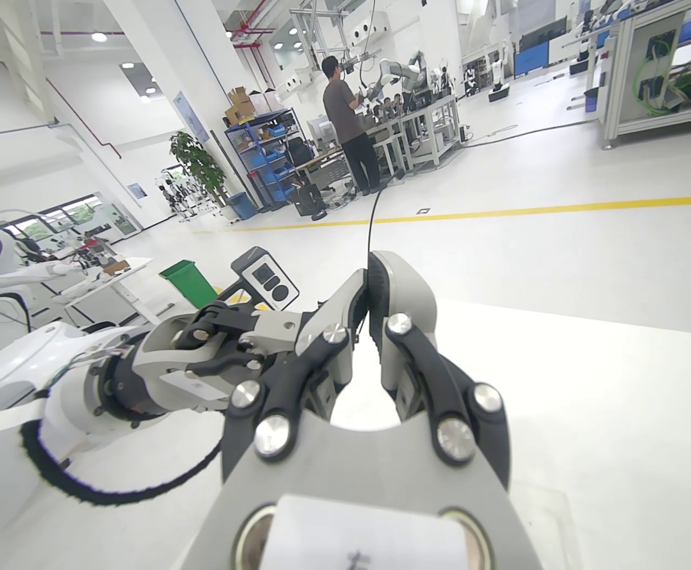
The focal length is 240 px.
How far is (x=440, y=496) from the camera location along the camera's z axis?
5.0 centimetres

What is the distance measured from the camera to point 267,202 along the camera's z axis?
16.048 ft

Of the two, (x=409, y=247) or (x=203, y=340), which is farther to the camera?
(x=409, y=247)

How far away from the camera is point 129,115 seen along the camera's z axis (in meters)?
5.20

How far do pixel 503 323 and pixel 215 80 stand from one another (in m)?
5.50

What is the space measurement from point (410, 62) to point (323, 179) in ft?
6.74

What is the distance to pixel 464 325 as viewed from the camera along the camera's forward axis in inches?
15.77

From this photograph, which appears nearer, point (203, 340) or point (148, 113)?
point (203, 340)

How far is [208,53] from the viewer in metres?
3.81

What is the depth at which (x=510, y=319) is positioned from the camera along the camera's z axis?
14.97 inches

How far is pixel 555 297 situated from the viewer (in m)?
1.16

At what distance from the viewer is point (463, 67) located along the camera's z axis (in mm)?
5230

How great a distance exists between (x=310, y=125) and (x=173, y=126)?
4.12 metres

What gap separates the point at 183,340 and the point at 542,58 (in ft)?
24.32

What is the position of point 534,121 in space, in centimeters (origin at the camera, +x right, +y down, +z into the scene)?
(253.6, -219.2, 362.7)

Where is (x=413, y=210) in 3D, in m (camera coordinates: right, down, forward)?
(0.515, -0.607, 2.617)

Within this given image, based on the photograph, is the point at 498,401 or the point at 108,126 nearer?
the point at 498,401
